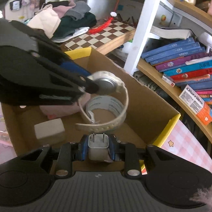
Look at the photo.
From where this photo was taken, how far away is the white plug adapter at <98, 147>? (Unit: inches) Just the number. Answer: 4.8
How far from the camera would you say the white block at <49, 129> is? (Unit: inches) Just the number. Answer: 7.4
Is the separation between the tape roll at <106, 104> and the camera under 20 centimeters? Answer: No
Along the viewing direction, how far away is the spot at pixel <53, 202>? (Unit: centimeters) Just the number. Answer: 3.3
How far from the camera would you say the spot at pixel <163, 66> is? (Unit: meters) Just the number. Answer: 0.407
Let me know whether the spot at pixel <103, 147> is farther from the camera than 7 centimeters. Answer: Yes
